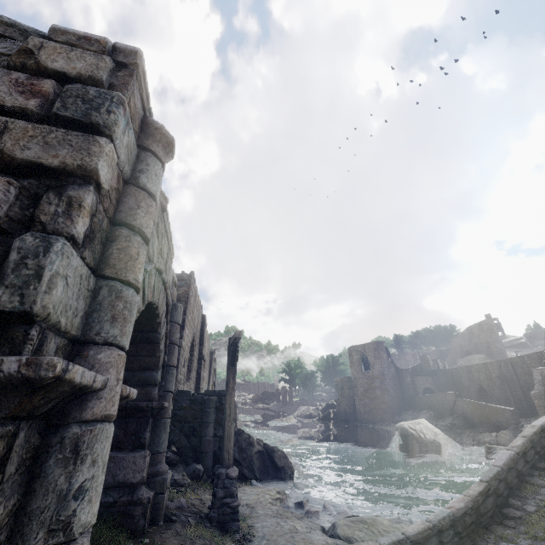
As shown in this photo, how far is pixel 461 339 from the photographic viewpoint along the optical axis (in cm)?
7150

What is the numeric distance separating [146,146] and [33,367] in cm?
307

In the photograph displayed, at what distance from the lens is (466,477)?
20.1 m

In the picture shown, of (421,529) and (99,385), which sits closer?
(99,385)

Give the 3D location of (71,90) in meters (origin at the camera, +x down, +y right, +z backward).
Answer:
(-1.84, -2.04, -2.75)

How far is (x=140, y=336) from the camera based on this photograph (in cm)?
642

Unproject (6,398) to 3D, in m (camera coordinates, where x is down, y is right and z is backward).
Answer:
(0.72, -1.53, -1.56)

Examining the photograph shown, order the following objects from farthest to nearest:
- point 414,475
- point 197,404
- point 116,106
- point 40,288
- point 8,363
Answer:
point 414,475, point 197,404, point 116,106, point 40,288, point 8,363

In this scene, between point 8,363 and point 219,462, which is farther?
point 219,462

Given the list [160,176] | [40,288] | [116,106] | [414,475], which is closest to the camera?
[40,288]

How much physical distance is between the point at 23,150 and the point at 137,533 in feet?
22.6

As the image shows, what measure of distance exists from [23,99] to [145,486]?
23.7 feet

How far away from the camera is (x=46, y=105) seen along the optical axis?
8.78 feet

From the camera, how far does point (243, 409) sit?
78.6 meters

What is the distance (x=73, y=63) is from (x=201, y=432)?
11853 millimetres

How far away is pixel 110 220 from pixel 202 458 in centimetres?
1079

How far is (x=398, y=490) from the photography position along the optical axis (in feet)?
58.9

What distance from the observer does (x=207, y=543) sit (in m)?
5.70

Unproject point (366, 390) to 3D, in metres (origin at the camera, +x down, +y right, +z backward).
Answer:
(18.35, 14.64, -42.41)

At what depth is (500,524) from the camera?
22.6 ft

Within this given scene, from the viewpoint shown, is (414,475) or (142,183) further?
(414,475)

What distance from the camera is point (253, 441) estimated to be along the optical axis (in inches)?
582

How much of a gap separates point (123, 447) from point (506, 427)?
34246 mm
